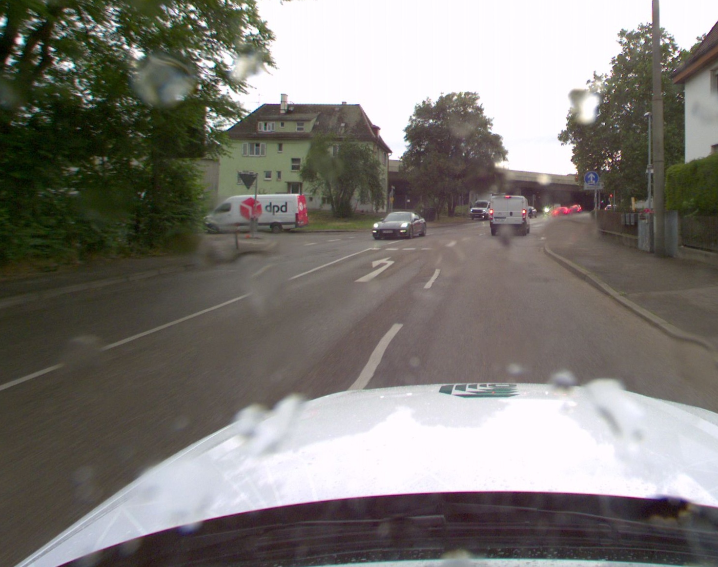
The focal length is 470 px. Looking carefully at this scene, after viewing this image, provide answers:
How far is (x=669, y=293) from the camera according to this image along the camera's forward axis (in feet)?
23.2

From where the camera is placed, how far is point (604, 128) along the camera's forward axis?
33.0m

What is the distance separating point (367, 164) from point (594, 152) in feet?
66.4

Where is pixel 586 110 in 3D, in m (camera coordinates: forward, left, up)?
(34.74, -18.70, 13.91)

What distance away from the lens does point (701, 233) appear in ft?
31.8

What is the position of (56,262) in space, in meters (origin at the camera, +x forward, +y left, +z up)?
(12.22, 6.31, 0.58)

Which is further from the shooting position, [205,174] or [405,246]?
[405,246]

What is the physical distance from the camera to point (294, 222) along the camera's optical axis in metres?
33.4

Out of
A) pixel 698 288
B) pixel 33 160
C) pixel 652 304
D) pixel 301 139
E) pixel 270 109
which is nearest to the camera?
pixel 652 304

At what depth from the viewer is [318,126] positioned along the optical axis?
50.5 metres

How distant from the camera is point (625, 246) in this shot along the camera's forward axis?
1464 centimetres

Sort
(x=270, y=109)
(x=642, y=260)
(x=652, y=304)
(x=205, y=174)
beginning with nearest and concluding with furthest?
(x=652, y=304)
(x=642, y=260)
(x=205, y=174)
(x=270, y=109)

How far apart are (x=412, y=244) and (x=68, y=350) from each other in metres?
15.4

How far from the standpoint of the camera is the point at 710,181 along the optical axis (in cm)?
862

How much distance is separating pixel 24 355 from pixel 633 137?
37.3 m

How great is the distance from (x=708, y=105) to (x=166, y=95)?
17525 millimetres

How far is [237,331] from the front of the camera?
6899 millimetres

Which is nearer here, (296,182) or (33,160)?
(33,160)

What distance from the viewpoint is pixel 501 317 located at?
6664 mm

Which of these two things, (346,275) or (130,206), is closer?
(346,275)

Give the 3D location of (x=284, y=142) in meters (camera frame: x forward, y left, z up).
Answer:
(50.17, 7.32, 14.39)

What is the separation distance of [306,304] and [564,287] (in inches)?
188

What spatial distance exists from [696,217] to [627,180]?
26.9 metres
